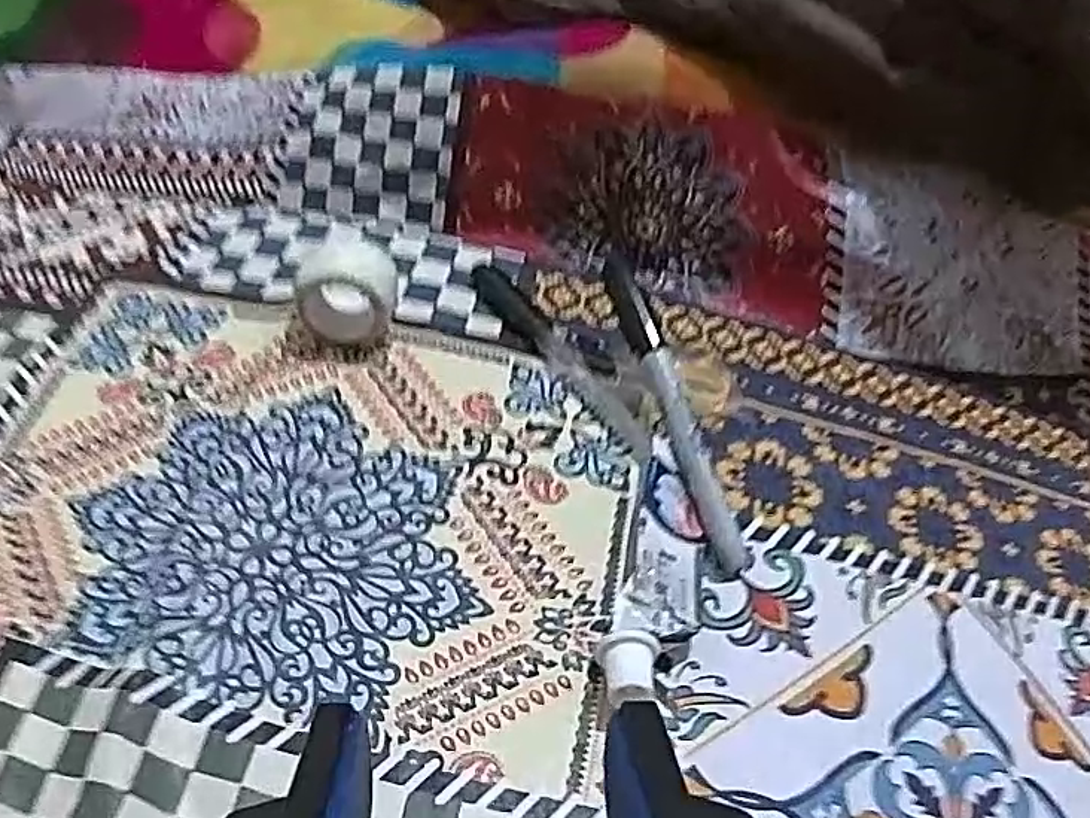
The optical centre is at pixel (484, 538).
Input: Give me the signed offset of the white tape roll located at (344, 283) from the camera along each of the axes x right, y down, z forward, in mm.
Output: [-53, -79, 322]
